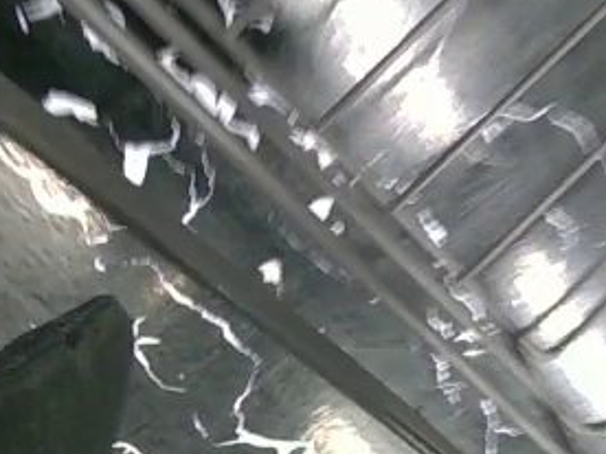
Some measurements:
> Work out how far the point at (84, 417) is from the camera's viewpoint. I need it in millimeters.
126 mm
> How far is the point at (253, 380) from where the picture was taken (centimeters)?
24.9 cm
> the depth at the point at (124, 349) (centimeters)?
14.5 cm
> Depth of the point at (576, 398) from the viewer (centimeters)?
29.1 cm
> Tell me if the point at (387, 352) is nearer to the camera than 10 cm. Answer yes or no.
no
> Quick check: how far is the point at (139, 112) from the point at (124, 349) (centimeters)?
7.6 cm
